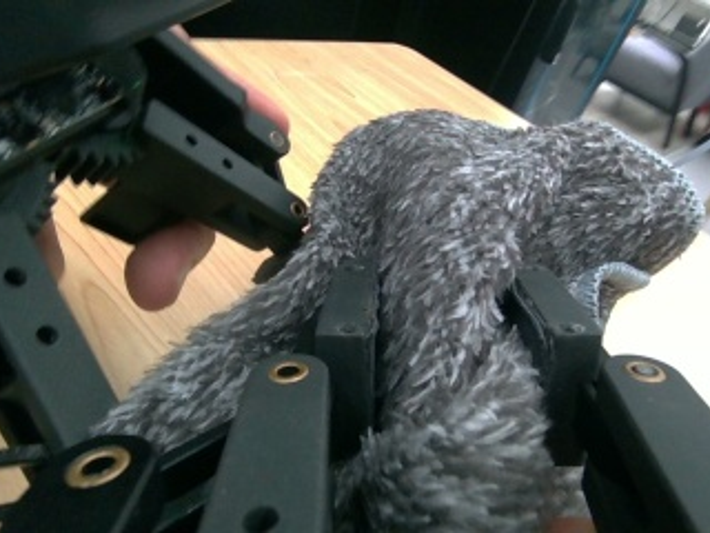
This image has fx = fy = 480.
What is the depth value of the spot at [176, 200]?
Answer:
approximately 12.4 cm
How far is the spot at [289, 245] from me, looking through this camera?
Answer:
approximately 13.8 cm
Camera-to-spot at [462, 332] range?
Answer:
approximately 7.3 cm
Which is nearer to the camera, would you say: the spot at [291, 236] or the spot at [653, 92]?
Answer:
the spot at [291, 236]
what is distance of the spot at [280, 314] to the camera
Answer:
approximately 9.1 cm
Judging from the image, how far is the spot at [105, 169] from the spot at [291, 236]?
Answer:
approximately 4.8 cm
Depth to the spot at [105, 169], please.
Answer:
approximately 10.4 cm
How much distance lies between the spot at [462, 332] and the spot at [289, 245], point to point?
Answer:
approximately 7.6 cm
